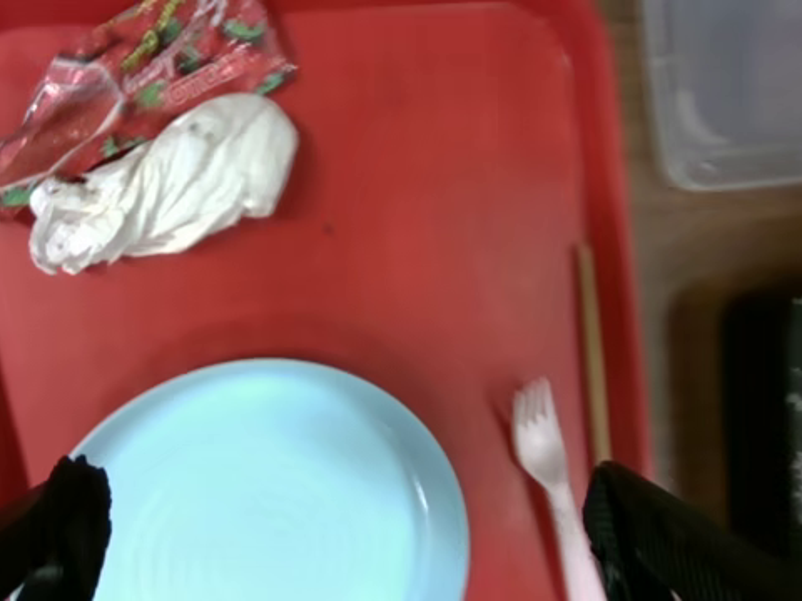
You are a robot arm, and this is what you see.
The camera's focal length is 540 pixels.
How far does the thin wooden stick at (583, 252) sit from the gripper fingertips? About 224 mm.
The gripper should point straight at the crinkled red wrapper at (186, 50). How far must it move in each in-plane direction? 62 mm left / 68 mm up.
hmm, the pale-blue plate at (286, 491)... left of my hand or right? Left.
Please check if the fingers are aligned to the white napkin at (201, 177) within 43 mm. No.
How far are the gripper fingertips from the white fork at (538, 436)? About 202 mm.
